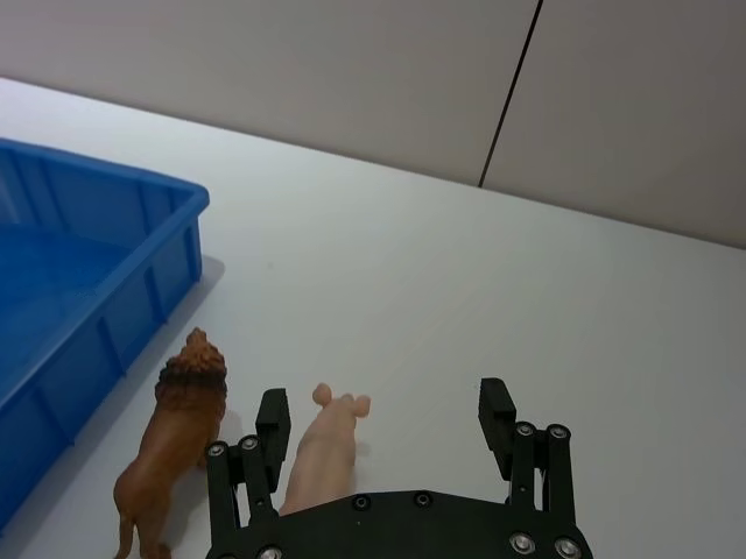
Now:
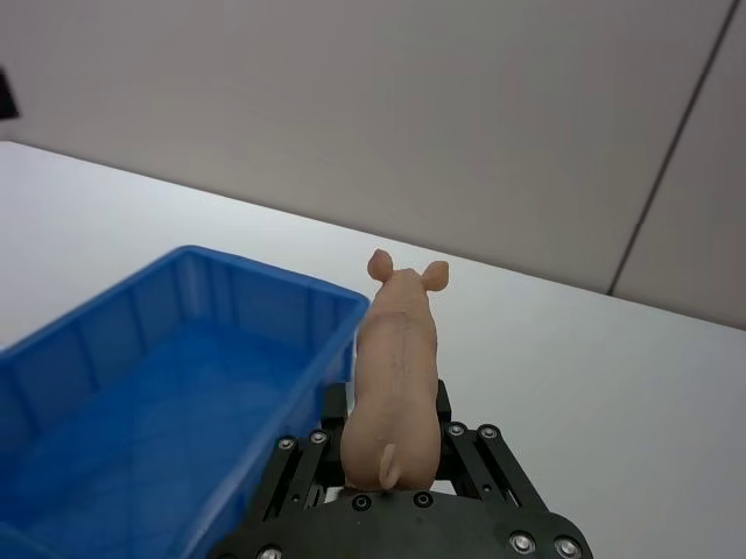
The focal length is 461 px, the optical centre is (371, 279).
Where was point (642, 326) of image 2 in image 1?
[507, 215]
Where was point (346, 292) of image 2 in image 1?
[179, 183]
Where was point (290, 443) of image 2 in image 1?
on the gripper
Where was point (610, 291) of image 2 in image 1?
[480, 184]
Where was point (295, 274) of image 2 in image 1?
[123, 166]
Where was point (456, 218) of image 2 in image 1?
[326, 111]
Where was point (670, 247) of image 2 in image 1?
[533, 135]
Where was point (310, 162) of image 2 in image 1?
[158, 47]
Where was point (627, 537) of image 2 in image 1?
[466, 402]
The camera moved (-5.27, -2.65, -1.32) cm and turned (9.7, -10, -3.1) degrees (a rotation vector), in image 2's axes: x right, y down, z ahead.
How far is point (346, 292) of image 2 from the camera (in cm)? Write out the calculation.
Same point in image 1: (179, 183)
Lens distortion: small
With the camera's turn undone = (179, 183) rotated by (-9.7, 10, 3.1) degrees = (274, 258)
Parallax in x = 274 - 346 = -72 px
Pixels from centre = 274 - 371 = -97 px
Depth = (focal length × move right - pixels from centre × move ahead) / parallax = (461 × (-5.27) - (-97) × (-1.32)) / (-72) = (-2429.47 - 128.04) / (-72) = -2557.51 / (-72) = 35.5 cm
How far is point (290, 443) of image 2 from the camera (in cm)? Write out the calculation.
Same point in image 1: it moves with the camera, so can't triangulate
Depth ≈ 14.3 cm
